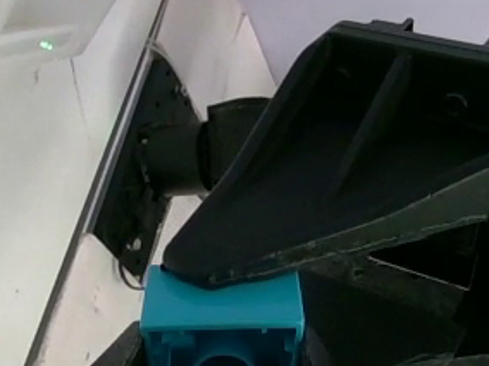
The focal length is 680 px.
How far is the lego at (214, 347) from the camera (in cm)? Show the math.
Actual span ~ 2.9 cm
Edges: (145, 347), (298, 347)
Span in pixels = 298 - 145 = 153 px
Depth = focal length * actual span / span in pixels = 680 * 2.9 / 153 = 12.9 cm
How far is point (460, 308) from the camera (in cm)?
18.4
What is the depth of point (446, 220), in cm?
13.8
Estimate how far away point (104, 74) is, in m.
0.548
